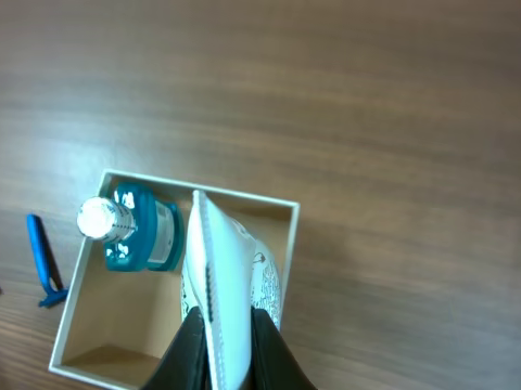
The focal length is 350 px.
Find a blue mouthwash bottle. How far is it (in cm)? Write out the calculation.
Location: (129, 221)
Edges: (129, 183), (132, 271)
Size in pixels = √((132 - 129)² + (271 - 183)²) = 88 px
Physical size ≈ 7.4 cm
Distance = focal length × physical size / size in pixels = 350 × 7.4 / 88 = 29.4 cm
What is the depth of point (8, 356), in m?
0.411
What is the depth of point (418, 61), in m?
0.431
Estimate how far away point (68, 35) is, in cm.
49.8
